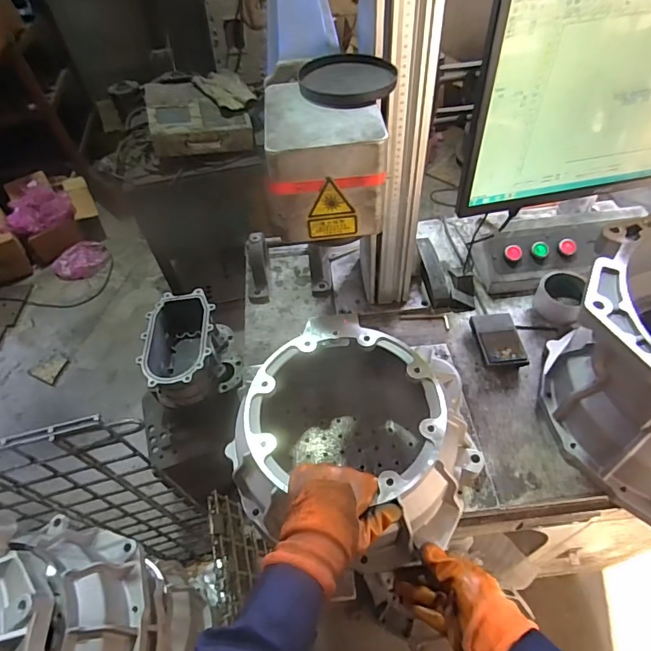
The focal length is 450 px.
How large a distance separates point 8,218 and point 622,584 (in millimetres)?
2697

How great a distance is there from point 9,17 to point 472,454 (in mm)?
2521

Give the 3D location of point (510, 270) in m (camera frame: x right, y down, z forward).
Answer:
(0.333, -0.099, 0.807)

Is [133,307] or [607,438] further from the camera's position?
[133,307]

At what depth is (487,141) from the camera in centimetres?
56.2

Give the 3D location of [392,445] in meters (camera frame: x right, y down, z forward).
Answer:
(0.098, 0.176, 0.654)

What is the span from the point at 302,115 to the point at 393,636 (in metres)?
1.259

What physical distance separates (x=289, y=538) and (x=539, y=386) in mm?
468

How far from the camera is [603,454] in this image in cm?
59.1

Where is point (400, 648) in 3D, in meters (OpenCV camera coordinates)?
(0.189, 0.818, 1.134)

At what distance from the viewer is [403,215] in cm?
66.4

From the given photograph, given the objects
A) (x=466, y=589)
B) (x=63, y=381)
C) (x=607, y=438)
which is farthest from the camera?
(x=63, y=381)

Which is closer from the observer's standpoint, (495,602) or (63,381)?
(495,602)

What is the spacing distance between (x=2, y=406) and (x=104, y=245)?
34.85 inches

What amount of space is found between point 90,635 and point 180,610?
22.4 cm

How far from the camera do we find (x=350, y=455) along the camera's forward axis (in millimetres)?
648

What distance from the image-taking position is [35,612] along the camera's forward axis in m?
0.478

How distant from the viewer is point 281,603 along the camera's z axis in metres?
0.376

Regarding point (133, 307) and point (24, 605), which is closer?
point (24, 605)

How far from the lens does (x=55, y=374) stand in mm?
1704

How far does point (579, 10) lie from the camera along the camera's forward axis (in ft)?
1.519

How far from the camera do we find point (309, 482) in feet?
1.545

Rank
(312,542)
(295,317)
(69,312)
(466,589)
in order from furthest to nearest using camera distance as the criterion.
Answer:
1. (69,312)
2. (295,317)
3. (466,589)
4. (312,542)
